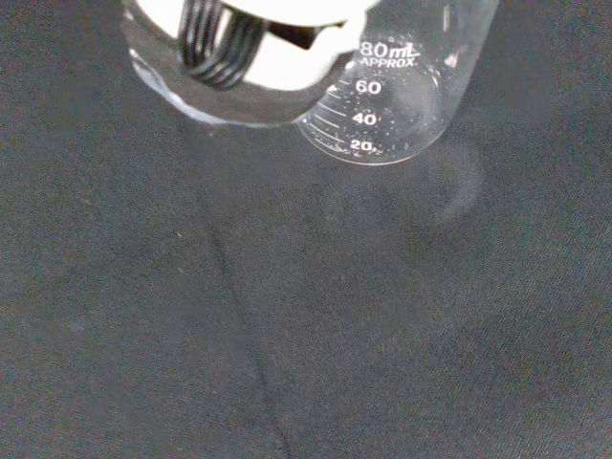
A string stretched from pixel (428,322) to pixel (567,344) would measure 43 mm.
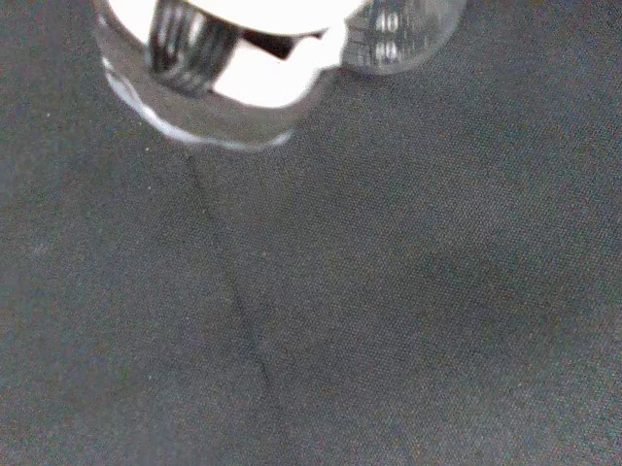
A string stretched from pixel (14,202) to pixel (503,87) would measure 153 mm.
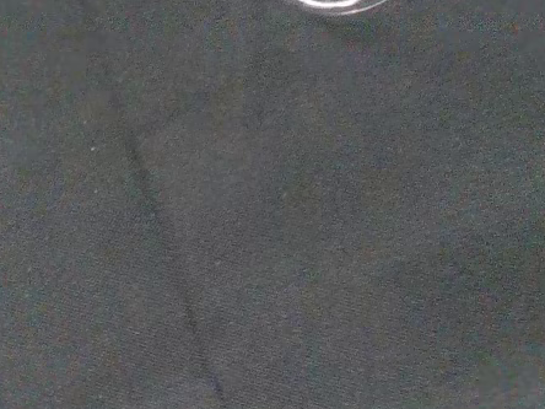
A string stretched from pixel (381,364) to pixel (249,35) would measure 97 mm.
